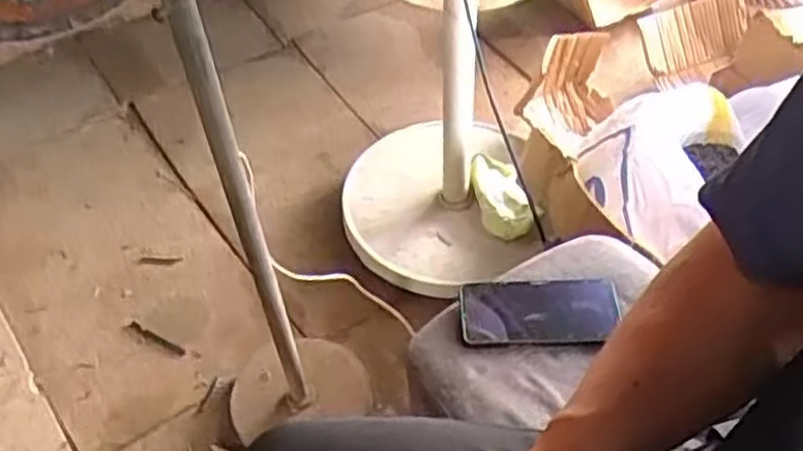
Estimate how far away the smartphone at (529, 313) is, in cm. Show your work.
Edge pixels: (458, 314), (620, 312)
Physical span parallel to the image plane ≈ 16.7 cm
Span in the image = √((620 − 458)² + (314 − 312)²) = 162 px
Focal length ≈ 780 px
Depth = focal length × physical span / span in the image = 780 × 16.7 / 162 = 80.4 cm
